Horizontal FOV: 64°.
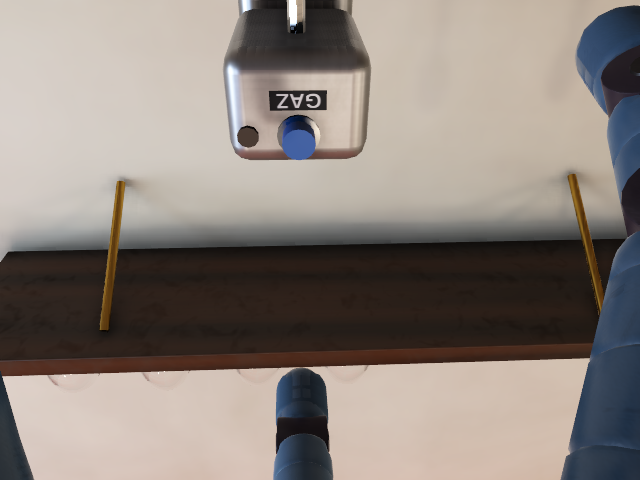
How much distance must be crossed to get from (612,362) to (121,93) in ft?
2.246

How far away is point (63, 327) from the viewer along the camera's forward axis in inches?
25.75

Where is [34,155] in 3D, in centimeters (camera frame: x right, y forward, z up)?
(-38.9, 69.2, 11.5)

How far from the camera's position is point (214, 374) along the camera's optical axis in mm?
976

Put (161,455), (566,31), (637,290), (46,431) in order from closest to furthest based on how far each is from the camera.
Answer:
(637,290), (566,31), (46,431), (161,455)

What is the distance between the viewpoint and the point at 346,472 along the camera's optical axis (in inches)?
47.47

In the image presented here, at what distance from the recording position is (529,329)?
0.658m

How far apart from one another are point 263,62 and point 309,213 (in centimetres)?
51.0

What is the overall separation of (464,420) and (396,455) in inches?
7.34

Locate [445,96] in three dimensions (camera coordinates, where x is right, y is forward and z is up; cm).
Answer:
(16.5, 66.9, 18.9)

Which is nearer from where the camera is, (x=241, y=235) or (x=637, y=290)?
(x=637, y=290)

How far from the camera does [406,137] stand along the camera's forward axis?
0.701 m

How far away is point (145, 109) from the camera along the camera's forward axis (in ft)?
2.168

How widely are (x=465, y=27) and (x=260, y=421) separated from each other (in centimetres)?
84.2

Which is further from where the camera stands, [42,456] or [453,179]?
[42,456]

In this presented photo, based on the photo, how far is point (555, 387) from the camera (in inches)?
41.28

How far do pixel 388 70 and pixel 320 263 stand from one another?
291 millimetres

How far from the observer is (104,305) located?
2.129ft

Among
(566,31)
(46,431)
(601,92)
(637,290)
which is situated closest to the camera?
(637,290)

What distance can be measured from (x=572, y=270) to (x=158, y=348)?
0.596 meters

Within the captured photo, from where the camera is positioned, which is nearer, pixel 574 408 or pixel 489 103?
pixel 489 103

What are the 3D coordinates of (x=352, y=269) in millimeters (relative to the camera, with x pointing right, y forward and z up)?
(48, 754, -44)

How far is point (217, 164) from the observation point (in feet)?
2.337
